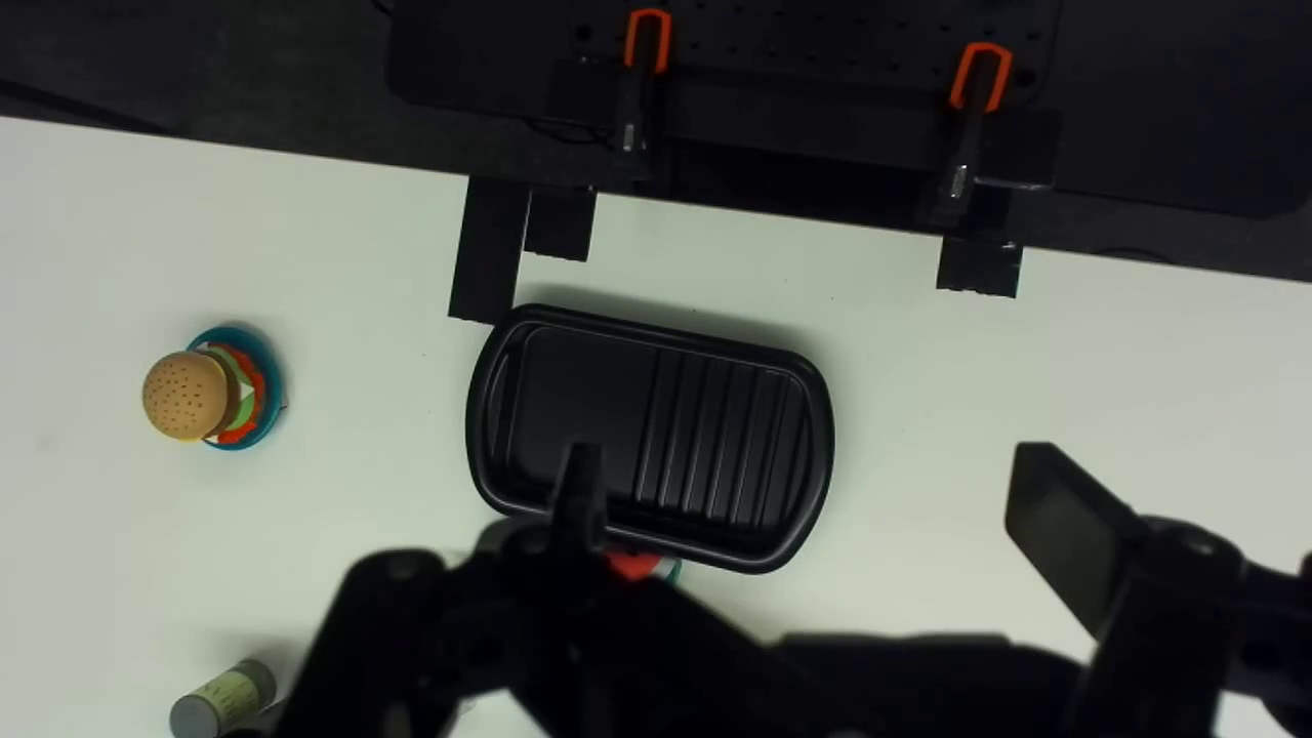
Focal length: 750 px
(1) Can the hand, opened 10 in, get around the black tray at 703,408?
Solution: Yes.
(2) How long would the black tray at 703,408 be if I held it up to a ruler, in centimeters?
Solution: 25.9
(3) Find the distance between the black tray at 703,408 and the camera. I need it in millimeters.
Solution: 534
